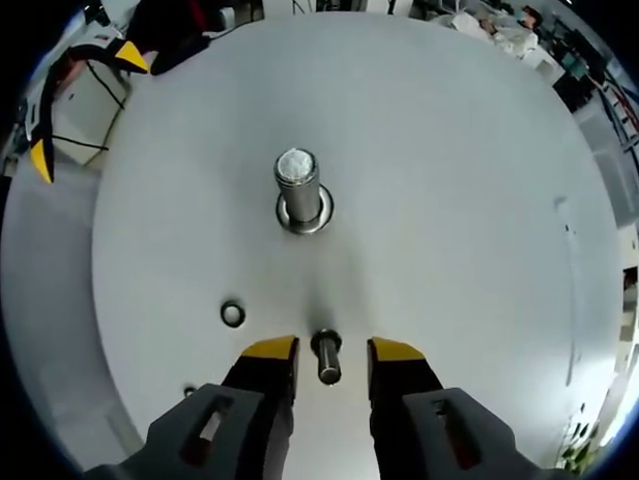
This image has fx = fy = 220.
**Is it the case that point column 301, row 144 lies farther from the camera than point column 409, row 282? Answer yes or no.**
Yes

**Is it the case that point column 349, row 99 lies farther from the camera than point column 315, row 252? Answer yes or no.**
Yes

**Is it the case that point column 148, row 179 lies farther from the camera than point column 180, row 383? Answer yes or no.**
Yes

